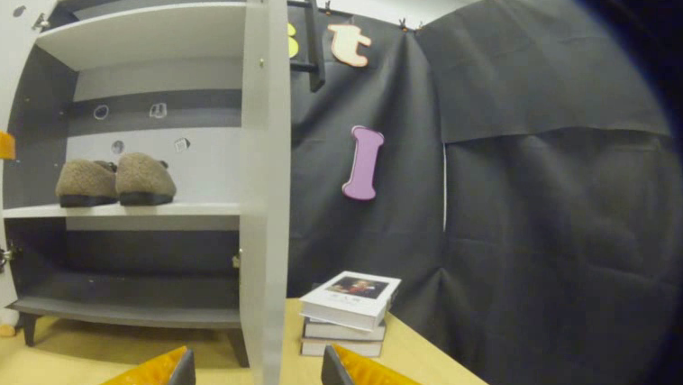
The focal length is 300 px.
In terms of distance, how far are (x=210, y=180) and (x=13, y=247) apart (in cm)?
55.8

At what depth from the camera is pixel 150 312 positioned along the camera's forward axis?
408 millimetres

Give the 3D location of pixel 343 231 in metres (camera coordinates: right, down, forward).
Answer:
(0.012, 0.188, 1.256)

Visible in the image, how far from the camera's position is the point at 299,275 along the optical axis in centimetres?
116.3

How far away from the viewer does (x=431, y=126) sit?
1.48 metres

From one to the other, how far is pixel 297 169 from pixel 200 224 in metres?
0.53

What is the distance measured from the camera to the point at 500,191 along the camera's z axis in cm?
113.6

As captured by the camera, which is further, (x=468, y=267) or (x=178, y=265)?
(x=468, y=267)

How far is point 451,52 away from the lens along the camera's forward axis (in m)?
1.39

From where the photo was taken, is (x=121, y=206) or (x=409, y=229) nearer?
(x=121, y=206)

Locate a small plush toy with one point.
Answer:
(0, 322)

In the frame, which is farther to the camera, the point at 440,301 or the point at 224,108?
the point at 440,301

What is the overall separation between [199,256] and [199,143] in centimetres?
37.0

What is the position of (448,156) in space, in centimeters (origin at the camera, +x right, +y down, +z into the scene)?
(56.8, -22.6, 144.6)

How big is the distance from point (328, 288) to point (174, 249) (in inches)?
19.54

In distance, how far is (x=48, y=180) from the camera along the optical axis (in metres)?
0.47

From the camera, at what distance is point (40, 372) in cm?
23.1

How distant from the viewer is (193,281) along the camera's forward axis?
2.012 feet
